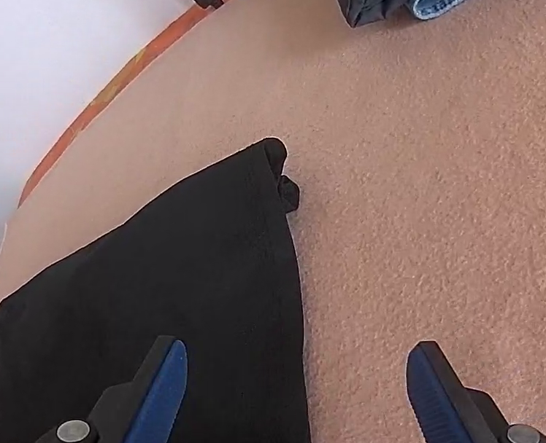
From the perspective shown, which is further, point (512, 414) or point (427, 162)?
point (427, 162)

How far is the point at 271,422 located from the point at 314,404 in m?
0.022

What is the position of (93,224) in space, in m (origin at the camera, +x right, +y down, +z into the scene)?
(-0.173, 0.002, 0.409)

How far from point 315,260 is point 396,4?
0.483 feet

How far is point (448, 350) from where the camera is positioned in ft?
0.504

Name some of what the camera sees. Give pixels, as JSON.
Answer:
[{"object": "black pants", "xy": [168, 327]}]

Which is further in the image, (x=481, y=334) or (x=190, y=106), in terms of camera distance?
(x=190, y=106)

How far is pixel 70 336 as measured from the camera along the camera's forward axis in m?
0.296

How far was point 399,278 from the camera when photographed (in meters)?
0.180

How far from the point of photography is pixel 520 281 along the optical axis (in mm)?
146

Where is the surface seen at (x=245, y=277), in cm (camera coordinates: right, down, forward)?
(-1.4, 2.8, 22.6)

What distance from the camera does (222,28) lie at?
0.413m

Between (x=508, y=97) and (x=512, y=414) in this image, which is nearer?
(x=512, y=414)

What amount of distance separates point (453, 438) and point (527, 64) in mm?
177

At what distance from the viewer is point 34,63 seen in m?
0.596

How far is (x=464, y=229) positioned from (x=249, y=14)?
1.021ft

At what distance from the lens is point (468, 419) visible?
75 millimetres

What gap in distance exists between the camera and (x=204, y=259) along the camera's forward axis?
24.8cm
